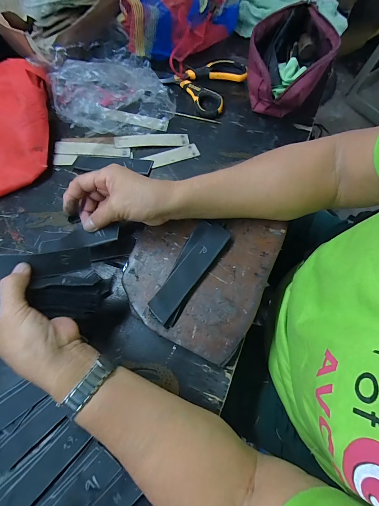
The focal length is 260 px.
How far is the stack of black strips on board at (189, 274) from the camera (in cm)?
32.4
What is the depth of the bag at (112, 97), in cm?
42.4
